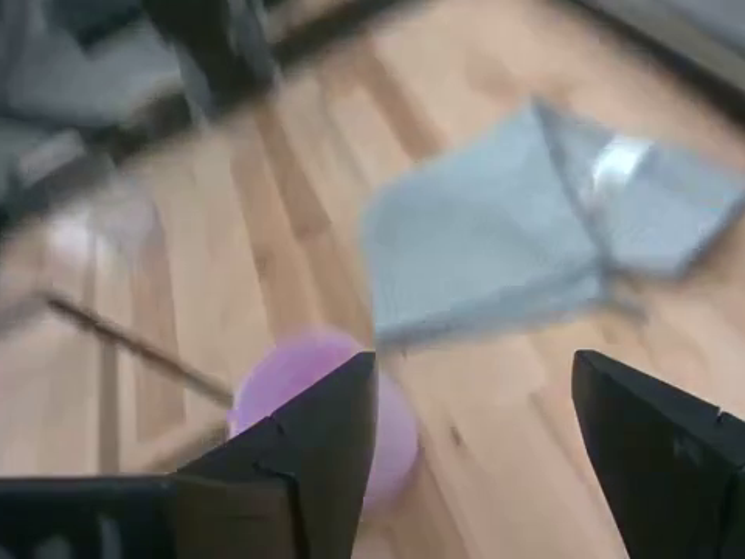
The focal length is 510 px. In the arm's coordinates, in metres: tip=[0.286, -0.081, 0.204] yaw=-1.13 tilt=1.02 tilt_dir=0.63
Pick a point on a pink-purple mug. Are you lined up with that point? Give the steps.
Pink-purple mug: at (301, 373)
Going straight down, the gripper lands at: (556, 539)
Gap right in the image ≈ -0.124 m
Gap up in the image ≈ 0.079 m
Image right, in the arm's axes = (cos(yaw), sin(yaw)) = (cos(-1.13), sin(-1.13)) = (0.427, -0.904)
Image up, in the arm's axes = (-sin(yaw), cos(yaw)) = (0.904, 0.427)
Move = gap right · image right + gap up · image up = -0.124 · (0.427, -0.904) + 0.079 · (0.904, 0.427) = (0.018, 0.146) m
New position = tip + move = (0.286, -0.081) + (0.018, 0.146) = (0.304, 0.065) m
Length of the move = √(0.018² + 0.146²) = 0.147 m
Lined up (within 0.02 m)? 0.147 ≥ 0.02, so no
